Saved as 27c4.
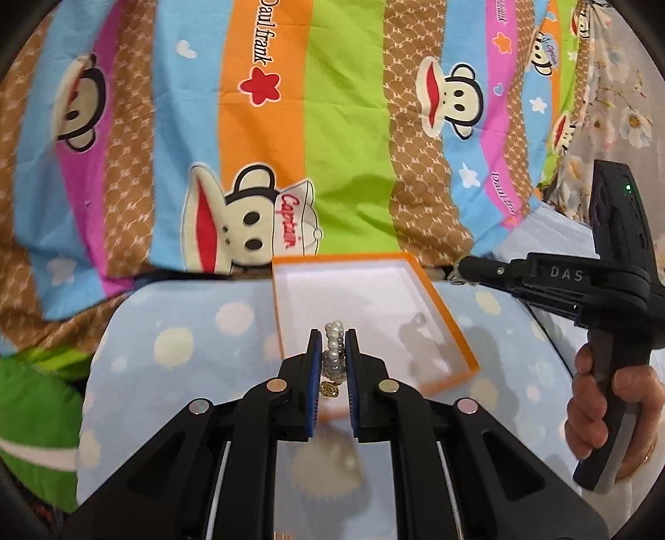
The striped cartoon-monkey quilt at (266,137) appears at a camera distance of 12.9 inches.
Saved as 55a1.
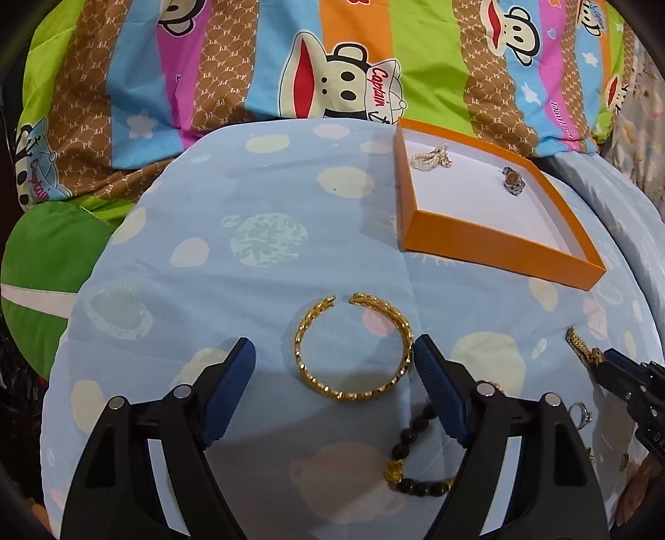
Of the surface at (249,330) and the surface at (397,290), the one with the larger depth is the surface at (397,290).
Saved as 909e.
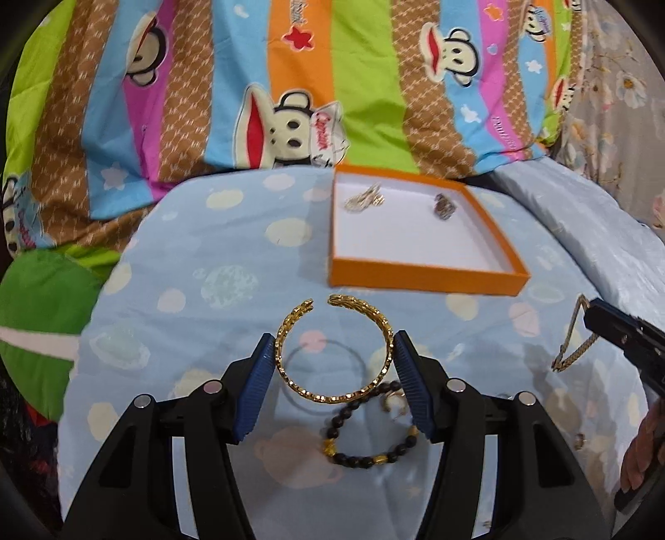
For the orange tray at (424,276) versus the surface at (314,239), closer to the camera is the orange tray at (424,276).
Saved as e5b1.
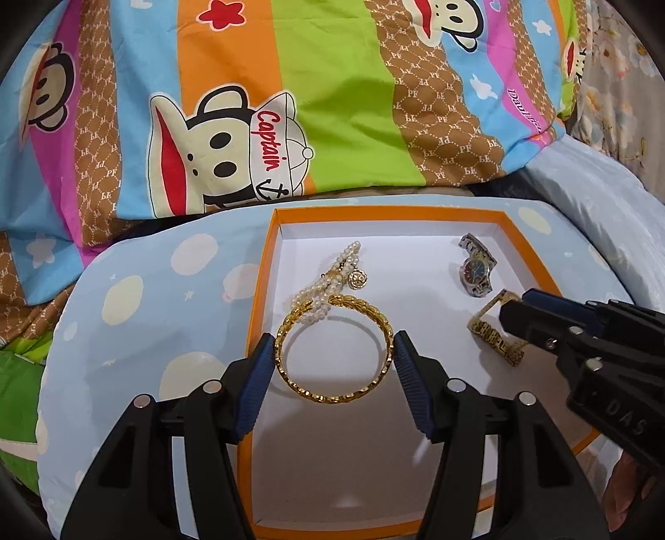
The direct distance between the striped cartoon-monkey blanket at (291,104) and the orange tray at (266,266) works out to 9.0 inches.
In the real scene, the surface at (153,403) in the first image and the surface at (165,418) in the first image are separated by 0.9 inches, point to point.
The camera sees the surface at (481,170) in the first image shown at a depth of 18.9 inches.
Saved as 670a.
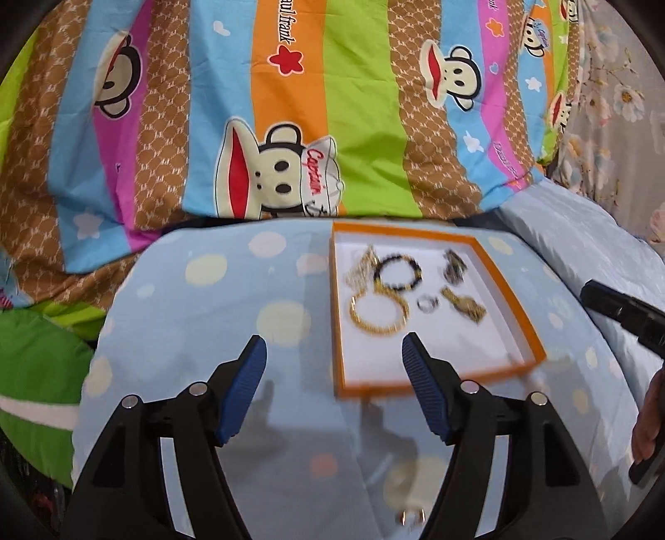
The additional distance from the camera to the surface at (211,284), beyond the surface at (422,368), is 6.4 inches.
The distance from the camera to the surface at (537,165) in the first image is 21.6 inches.
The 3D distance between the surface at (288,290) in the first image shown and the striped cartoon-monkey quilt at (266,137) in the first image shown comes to 8.7 inches.
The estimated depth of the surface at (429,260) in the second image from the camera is 6.3 inches.
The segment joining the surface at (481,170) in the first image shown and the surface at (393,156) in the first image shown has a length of 9.9 inches.
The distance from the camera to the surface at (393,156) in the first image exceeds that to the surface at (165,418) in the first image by 8.8 inches.
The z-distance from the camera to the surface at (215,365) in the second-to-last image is 5.4 inches.
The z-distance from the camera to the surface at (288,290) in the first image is 12.8 inches.
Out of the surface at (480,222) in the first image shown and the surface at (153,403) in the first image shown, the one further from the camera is the surface at (480,222) in the first image shown.
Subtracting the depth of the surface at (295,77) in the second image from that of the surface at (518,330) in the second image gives -7.7 inches.
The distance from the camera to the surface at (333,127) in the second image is 11.6 inches.
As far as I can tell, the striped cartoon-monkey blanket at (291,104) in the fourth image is 10.5 inches from the camera.
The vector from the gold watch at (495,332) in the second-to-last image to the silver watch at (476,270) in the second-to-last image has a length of 2.0 inches.
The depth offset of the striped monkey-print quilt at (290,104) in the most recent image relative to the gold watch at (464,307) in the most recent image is 4.0 inches.
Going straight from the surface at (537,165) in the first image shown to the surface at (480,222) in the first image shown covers 16.8 inches.
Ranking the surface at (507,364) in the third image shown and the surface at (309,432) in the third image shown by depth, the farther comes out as the surface at (507,364) in the third image shown.
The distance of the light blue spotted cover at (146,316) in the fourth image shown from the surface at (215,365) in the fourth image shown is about 3.1 inches.
